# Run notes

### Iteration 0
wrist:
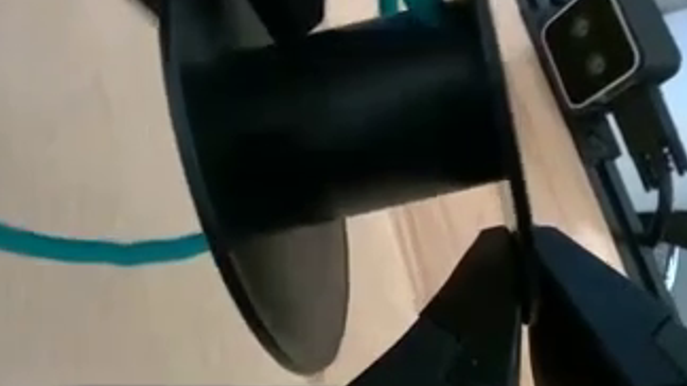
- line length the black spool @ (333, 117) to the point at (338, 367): 14.9cm
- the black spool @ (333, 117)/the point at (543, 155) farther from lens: The point at (543, 155)
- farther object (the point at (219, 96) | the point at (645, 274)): The point at (645, 274)

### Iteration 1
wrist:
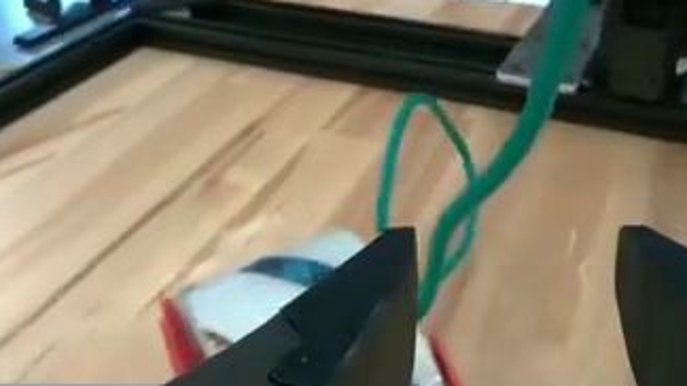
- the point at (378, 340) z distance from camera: 7.6cm

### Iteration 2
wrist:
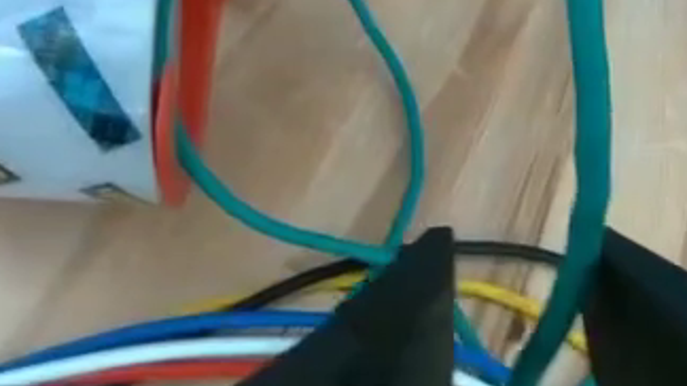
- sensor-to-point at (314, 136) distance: 24.2cm
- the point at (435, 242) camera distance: 9.7cm
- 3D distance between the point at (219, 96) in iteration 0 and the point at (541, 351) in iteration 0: 5.3cm
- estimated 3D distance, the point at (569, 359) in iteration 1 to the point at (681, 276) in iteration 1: 20.4cm

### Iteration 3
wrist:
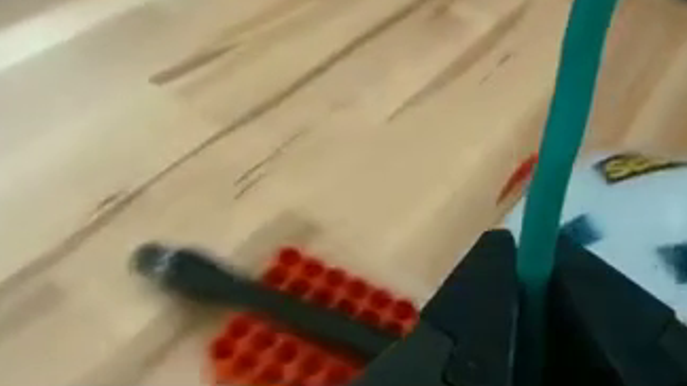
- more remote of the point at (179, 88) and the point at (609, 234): The point at (179, 88)

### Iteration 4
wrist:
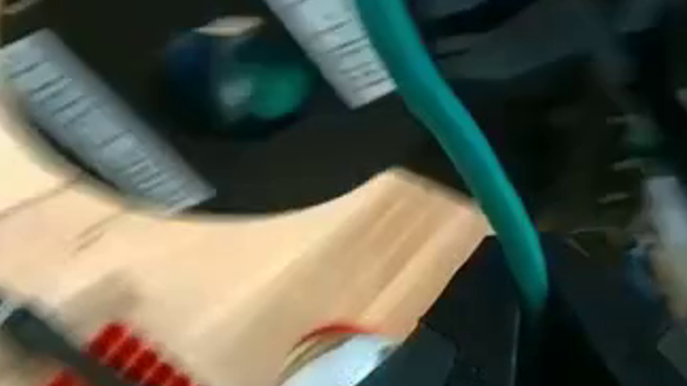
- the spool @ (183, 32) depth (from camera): 10.0cm
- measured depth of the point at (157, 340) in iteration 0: 21.6cm
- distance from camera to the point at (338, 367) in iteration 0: 23.0cm
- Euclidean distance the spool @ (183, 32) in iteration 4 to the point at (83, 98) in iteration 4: 1.8cm
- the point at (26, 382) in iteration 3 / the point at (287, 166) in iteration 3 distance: 11.0cm
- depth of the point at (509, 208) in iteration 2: 23.9cm
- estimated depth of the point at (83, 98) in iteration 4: 10.6cm
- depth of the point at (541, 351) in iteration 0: 8.5cm
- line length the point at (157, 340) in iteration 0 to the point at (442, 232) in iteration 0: 10.6cm
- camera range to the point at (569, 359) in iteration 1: 26.8cm
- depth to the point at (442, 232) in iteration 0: 26.1cm
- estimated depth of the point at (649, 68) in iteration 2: 27.6cm
